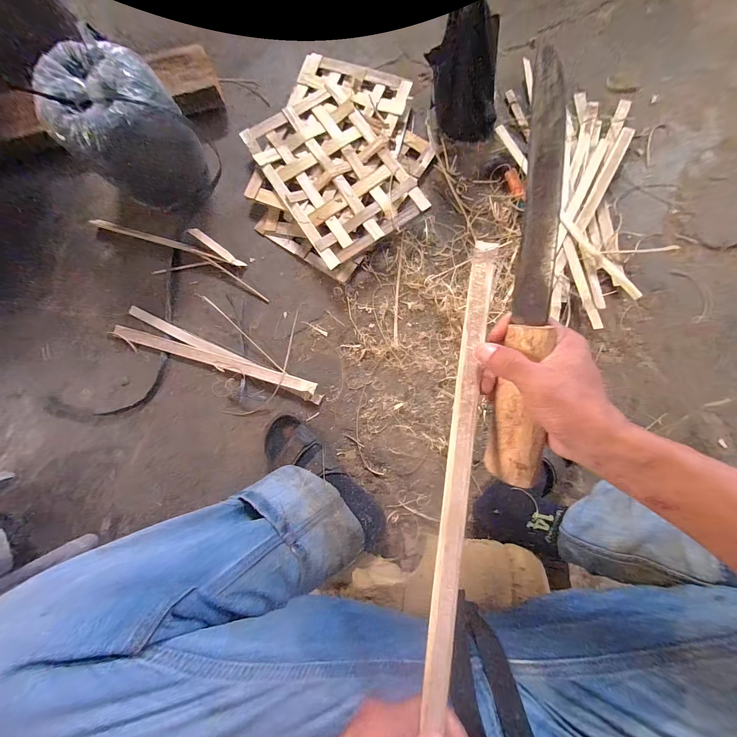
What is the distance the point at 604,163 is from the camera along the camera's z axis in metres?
0.613

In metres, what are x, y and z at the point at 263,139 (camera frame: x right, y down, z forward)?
(-0.209, -0.456, 0.619)

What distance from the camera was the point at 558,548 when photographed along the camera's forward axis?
16.60 inches

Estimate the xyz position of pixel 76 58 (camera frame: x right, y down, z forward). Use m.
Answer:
(-0.439, -0.466, 0.466)

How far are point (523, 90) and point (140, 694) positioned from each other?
1.023 m

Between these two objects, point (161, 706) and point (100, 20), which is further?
point (100, 20)

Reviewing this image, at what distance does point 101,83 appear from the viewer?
458 mm

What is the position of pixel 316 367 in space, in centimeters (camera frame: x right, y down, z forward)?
(-10.2, -0.1, 60.8)

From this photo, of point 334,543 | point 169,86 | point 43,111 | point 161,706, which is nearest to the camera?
point 161,706

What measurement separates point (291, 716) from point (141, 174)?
747 millimetres

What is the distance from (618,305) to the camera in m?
0.612

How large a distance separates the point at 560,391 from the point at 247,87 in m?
0.875

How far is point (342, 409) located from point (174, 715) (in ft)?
1.414

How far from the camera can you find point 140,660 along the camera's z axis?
0.699 ft

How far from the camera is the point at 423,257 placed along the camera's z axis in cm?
61.9

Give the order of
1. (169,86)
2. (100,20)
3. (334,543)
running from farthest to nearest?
(100,20) > (169,86) > (334,543)

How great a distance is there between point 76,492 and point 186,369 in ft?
1.032

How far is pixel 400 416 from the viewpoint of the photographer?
593 mm

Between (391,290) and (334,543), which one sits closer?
(334,543)

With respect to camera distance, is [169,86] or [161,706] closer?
[161,706]

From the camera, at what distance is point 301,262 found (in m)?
0.628

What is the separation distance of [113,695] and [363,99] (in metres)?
0.877

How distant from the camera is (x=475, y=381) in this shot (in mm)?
255
